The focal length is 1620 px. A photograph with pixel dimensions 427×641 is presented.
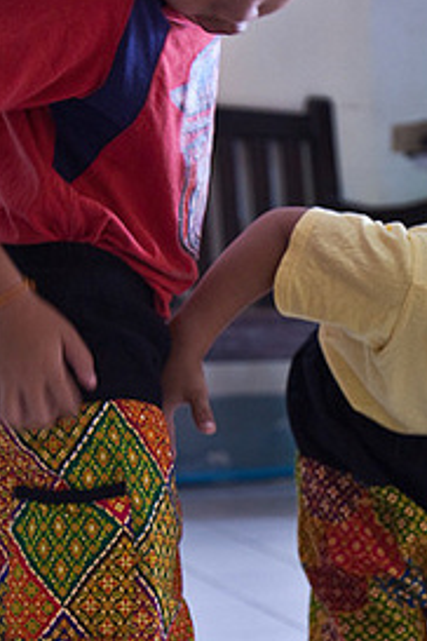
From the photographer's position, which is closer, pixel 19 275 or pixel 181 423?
pixel 19 275

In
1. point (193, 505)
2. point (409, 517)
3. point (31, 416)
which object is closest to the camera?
point (31, 416)

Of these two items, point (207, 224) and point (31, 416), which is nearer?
point (31, 416)

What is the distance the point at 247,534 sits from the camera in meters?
3.23

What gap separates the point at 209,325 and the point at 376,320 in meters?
0.12

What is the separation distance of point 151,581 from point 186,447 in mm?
2706

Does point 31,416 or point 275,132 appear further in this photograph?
point 275,132

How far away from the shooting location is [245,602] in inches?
105

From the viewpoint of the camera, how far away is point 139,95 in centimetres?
111

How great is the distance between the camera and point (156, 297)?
1.19m

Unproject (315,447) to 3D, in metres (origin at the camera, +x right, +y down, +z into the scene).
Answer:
(0.09, 0.11, 1.39)

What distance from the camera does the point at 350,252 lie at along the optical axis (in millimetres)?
1206

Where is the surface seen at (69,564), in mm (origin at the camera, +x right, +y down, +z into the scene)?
(-99, 167, 1109)

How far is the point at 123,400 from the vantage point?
1128 millimetres

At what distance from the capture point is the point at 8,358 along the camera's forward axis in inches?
40.9

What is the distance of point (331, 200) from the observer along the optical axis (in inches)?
142

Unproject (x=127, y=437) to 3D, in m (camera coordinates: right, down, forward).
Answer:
(-0.06, 0.08, 1.13)

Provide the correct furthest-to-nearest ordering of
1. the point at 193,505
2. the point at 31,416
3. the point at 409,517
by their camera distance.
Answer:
the point at 193,505, the point at 409,517, the point at 31,416

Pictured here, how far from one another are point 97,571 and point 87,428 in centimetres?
10

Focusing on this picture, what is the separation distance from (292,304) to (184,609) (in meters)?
0.24

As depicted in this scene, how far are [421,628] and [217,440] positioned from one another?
98.5 inches

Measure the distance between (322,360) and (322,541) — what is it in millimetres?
159

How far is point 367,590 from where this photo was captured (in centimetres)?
135
